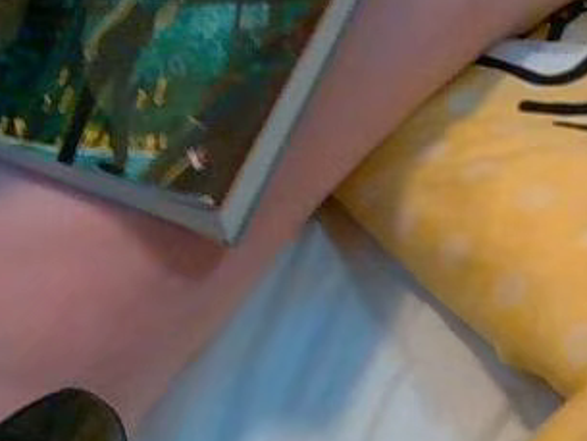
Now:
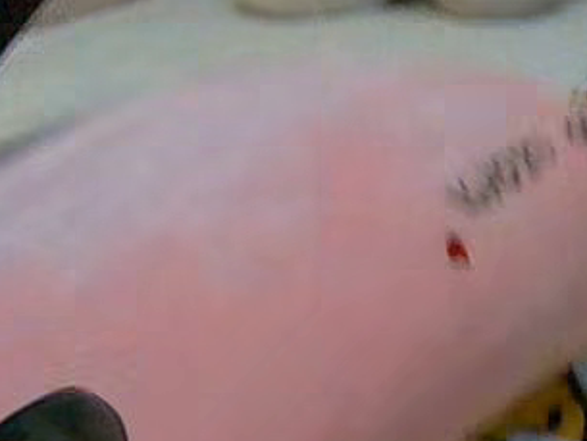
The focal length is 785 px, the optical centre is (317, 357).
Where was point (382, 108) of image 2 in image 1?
out of view
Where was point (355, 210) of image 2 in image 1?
out of view
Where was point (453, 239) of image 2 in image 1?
out of view
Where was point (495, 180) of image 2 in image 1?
out of view
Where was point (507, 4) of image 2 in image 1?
out of view
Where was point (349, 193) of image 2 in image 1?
out of view
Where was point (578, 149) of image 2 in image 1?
out of view
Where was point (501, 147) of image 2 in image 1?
out of view
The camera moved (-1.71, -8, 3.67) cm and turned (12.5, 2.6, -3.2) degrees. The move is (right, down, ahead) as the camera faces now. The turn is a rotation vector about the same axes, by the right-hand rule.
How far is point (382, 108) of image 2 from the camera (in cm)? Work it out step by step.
Match in image 1: out of view, so can't triangulate
Depth by eye: about 28.1 cm
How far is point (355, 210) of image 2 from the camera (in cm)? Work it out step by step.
Match in image 1: out of view, so can't triangulate
Depth by eye: about 23.6 cm
